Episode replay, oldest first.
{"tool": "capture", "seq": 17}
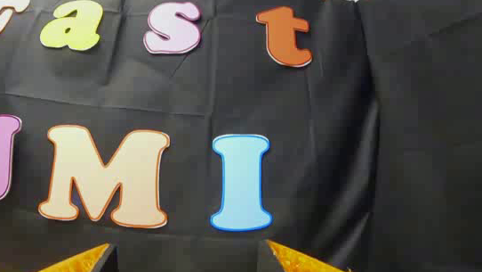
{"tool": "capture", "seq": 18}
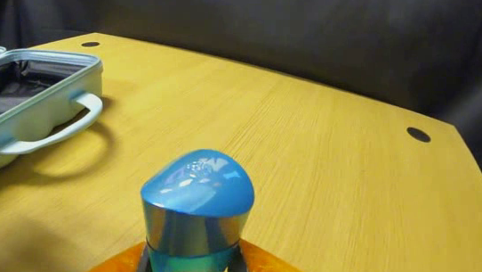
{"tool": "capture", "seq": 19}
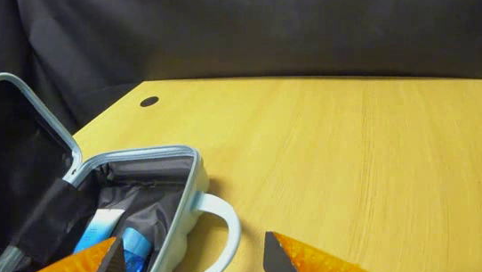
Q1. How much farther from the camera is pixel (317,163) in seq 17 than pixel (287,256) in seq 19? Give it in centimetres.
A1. 74.3 cm

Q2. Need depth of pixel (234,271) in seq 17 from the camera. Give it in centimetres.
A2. 74.8 cm

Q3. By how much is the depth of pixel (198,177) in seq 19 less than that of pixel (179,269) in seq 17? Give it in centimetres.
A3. 34.6 cm

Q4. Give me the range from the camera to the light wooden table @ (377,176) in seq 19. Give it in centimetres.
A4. 39.5 cm

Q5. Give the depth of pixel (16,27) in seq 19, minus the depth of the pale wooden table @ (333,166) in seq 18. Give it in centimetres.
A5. 31.3 cm

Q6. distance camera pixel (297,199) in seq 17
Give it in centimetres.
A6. 82.9 cm

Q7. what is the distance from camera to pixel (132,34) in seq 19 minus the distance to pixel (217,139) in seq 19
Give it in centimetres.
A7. 17.7 cm

